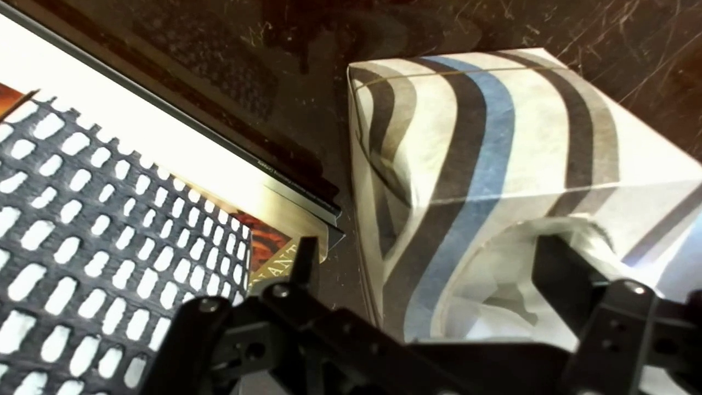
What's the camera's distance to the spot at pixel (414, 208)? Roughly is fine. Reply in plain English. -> Estimated at 0.13 meters.
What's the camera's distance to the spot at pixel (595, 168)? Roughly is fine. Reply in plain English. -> Estimated at 0.14 meters.
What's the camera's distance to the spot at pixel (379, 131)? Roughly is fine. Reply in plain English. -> Estimated at 0.16 meters.
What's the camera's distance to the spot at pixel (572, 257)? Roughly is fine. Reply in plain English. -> Estimated at 0.14 meters.
